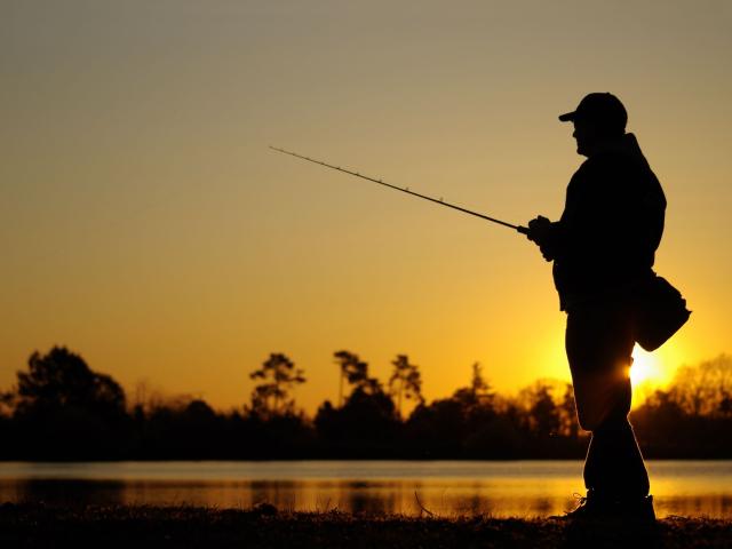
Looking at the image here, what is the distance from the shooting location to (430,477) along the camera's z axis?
1996 inches

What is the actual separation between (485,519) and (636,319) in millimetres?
2146

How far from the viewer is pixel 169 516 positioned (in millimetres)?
12109

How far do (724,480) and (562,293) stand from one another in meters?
34.2

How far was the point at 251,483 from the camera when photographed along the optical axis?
45938mm

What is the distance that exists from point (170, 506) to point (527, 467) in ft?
183

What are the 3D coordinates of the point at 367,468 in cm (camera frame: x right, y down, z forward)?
(9, 993, 6762)

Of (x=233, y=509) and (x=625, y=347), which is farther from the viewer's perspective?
(x=233, y=509)

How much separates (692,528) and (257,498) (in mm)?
22622

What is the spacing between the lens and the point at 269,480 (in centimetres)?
4806

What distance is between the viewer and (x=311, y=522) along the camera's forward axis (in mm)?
11352

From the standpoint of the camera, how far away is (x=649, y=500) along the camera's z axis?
35.3ft

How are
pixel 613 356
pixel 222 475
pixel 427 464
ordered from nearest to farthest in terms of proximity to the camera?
1. pixel 613 356
2. pixel 222 475
3. pixel 427 464

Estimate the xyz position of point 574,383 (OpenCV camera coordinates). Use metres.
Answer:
(1.69, 0.88, 10.67)

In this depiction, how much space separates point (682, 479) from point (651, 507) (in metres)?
33.9

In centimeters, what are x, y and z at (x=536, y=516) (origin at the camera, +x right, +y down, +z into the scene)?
(151, 214, 1166)

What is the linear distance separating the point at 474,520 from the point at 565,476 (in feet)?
135

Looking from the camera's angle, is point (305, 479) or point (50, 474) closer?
point (305, 479)

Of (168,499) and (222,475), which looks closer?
(168,499)

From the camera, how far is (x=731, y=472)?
53719 millimetres

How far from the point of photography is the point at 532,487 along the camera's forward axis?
1439 inches

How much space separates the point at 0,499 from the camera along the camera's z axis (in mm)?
26109

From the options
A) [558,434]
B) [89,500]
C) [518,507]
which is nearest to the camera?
[558,434]
